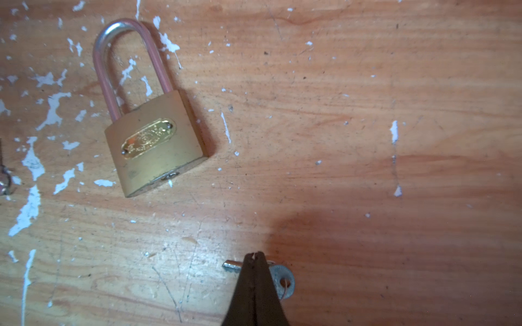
Report the depth value at the key.
Answer:
4.3 inches or so.
Which side would I find the padlock on relative to my fingers, left or right?
Answer:
The answer is left.
What planar nudge makes the fingers point straight at the key?
Answer:
Just 0.9 inches right and 0.8 inches down.
If we only count the gripper's forward direction, how far is the padlock from the fingertips?
Answer:
1.7 inches in the pointing direction.
